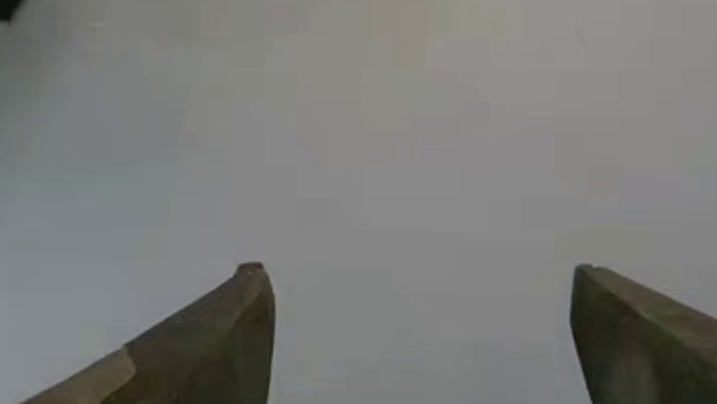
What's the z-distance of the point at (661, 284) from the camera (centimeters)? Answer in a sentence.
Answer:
In camera coordinates, the point at (661, 284) has a depth of 16 cm.
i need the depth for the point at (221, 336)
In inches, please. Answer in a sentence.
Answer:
The z-distance from the camera to the point at (221, 336) is 3 in.
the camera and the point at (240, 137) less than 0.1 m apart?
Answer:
No.
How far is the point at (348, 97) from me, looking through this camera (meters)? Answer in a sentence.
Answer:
The depth of the point at (348, 97) is 0.18 m.
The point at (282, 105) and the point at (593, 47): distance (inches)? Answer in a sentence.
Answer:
The point at (282, 105) and the point at (593, 47) are 4 in apart.
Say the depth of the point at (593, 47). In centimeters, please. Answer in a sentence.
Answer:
The camera sees the point at (593, 47) at a depth of 19 cm.
